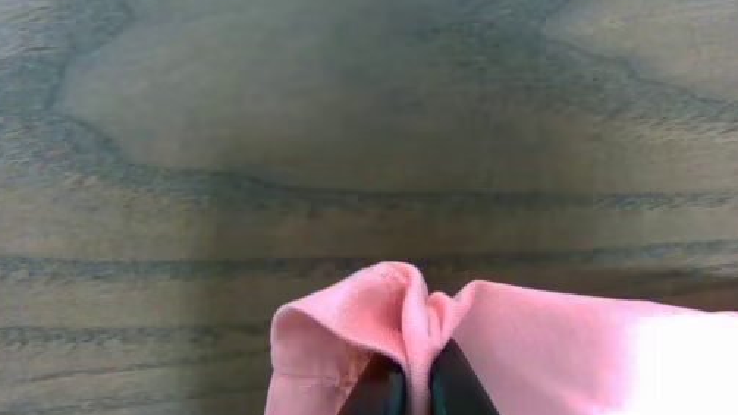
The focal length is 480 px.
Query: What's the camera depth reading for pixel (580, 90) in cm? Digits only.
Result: 10.3
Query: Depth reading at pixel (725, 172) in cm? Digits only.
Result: 9.8
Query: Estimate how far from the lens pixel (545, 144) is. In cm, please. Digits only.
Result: 10.3
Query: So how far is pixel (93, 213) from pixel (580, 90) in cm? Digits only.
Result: 11.3
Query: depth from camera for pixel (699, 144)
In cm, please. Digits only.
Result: 9.9
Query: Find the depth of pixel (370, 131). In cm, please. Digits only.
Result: 10.7
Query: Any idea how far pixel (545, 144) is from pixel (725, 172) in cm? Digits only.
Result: 4.0
